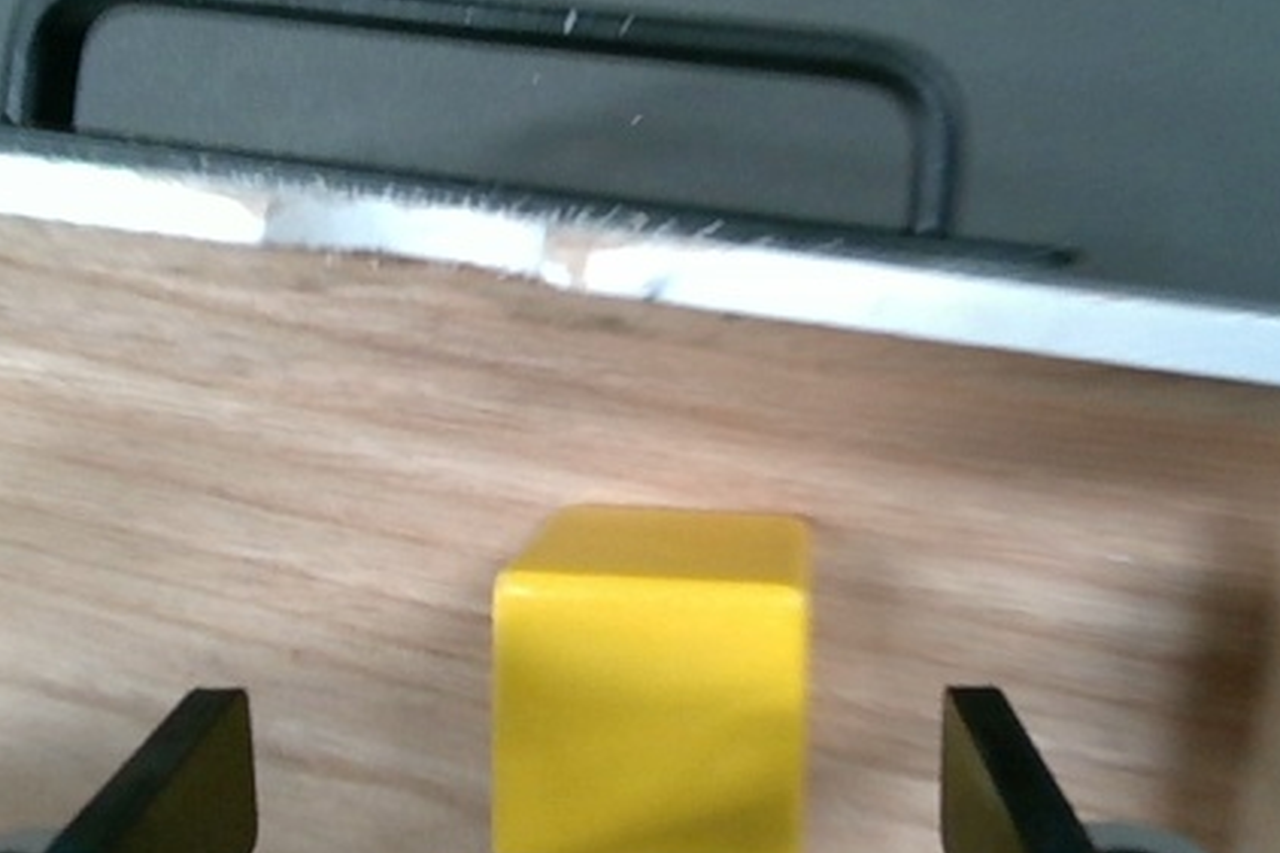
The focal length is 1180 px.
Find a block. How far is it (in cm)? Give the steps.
Position in the image: (653, 693)
Opposite edges: (492, 690), (807, 700)
Size in the image = sqrt((807 - 492)**2 + (700 - 690)**2) = 315 px
True size ~ 4.5 cm
Depth = focal length * true size / size in the image = 1180 * 4.5 / 315 = 16.9 cm
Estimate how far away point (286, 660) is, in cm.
24.2
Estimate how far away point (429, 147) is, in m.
0.346
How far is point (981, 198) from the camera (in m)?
0.330
